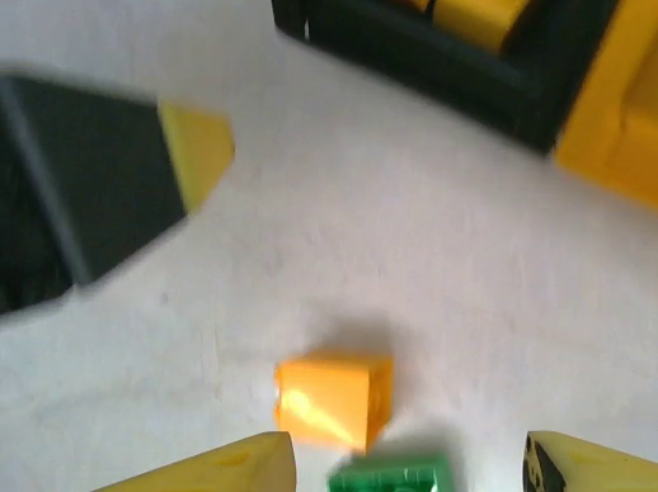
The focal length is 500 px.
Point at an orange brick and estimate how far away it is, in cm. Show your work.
Position in the image: (333, 402)
Edges: (277, 397), (391, 404)
Apparent size = √((391 − 277)² + (404 − 397)²) = 114 px
Real size ≈ 4.8 cm
Distance = focal length × real size / apparent size = 500 × 4.8 / 114 = 21.1 cm
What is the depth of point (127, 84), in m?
0.26
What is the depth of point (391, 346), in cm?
22.1
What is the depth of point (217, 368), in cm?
24.7
